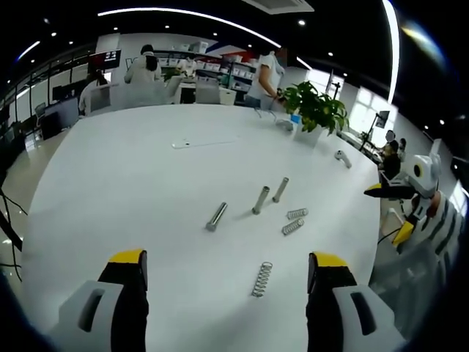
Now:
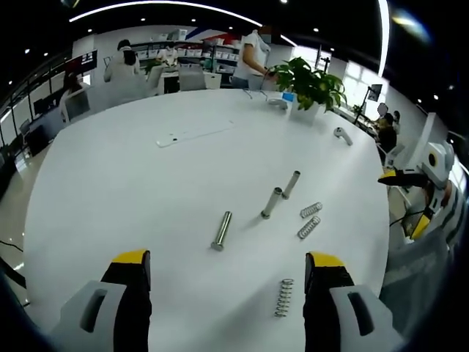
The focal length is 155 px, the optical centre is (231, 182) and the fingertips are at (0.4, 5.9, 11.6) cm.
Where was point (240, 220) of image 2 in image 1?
[233, 212]
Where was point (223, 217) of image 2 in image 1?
[220, 206]
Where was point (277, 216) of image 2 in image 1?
[266, 214]
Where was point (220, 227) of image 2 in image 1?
[216, 213]
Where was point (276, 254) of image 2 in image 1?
[260, 243]
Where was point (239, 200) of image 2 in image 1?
[235, 197]
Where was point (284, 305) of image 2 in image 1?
[262, 286]
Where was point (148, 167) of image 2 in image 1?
[161, 163]
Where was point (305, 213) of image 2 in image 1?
[291, 215]
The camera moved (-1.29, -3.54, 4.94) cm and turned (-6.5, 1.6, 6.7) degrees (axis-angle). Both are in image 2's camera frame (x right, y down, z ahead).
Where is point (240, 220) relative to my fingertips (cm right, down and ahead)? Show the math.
In image 1: (233, 212)
Lens distortion: small
Corrected for the turn = (233, 212) rotated by (6.5, -1.6, -6.7) degrees = (231, 194)
Shift in y = 194 - 220 = -26 px
Pixels from centre = 194 - 182 = 12 px
Depth = (focal length * move down - pixels from centre * move ahead) / shift = (155 * (-3.54) - 12 * 4.94) / (-26) = (-548.7 - 59.28) / (-26) = -607.98 / (-26) = 23.4 cm
Right of the camera = (x - centre x) * depth / focal length = (240 - 231) * 23.4 / 155 = 1.4 cm
Down from the camera = (y - centre y) * depth / focal length = (220 - 182) * 23.4 / 155 = 5.7 cm
Offset = (right, down, depth) - fingertips = (1.4, 5.7, 23.4) - (0.4, 5.9, 11.6) = (1.0, -0.2, 11.8) cm
Between the fingers? no
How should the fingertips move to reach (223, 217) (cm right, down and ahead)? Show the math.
In image 1: (220, 206)
Lens distortion: small
Corrected for the turn = (220, 206) rotated by (6.5, -1.6, -6.7) degrees = (218, 190)
Shift in y = 190 - 217 = -27 px
Pixels from centre = 190 - 182 = 8 px
Depth = (focal length * move down - pixels from centre * move ahead) / shift = (155 * (-3.54) - 8 * 4.94) / (-27) = (-548.7 - 39.52) / (-27) = -588.22 / (-27) = 21.8 cm
Right of the camera = (x - centre x) * depth / focal length = (223 - 231) * 21.8 / 155 = -1.1 cm
Down from the camera = (y - centre y) * depth / focal length = (217 - 182) * 21.8 / 155 = 4.9 cm
Offset = (right, down, depth) - fingertips = (-1.1, 4.9, 21.8) - (0.4, 5.9, 11.6) = (-1.5, -1.0, 10.2) cm
Between the fingers? no
